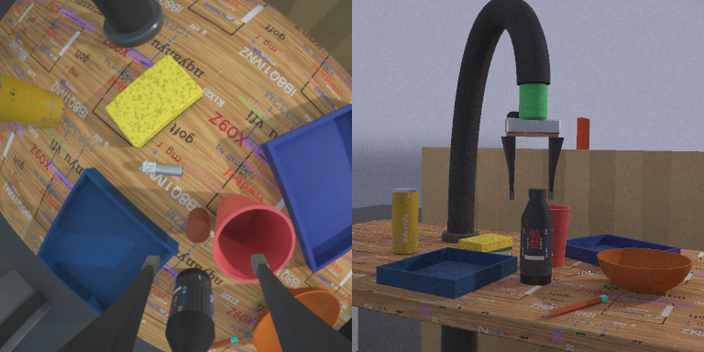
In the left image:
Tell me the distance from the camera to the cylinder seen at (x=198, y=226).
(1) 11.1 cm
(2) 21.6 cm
2

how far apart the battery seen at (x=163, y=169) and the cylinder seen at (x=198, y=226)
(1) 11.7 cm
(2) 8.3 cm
2

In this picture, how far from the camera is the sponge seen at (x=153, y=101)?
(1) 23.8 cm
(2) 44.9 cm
1

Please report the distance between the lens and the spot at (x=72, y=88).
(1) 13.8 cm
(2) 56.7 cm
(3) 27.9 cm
3

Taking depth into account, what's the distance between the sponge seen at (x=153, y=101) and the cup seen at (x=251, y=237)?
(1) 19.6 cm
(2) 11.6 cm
1

